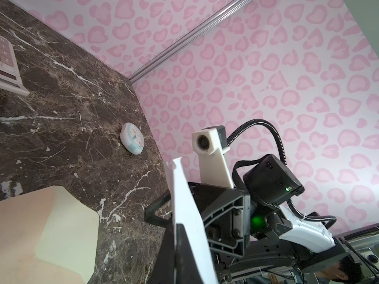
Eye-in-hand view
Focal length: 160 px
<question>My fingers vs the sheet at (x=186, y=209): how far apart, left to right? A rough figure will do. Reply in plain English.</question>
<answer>I'd say 1 cm right.</answer>
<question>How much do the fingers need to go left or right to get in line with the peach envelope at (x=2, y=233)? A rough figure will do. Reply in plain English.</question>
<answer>Looks like 21 cm left.</answer>
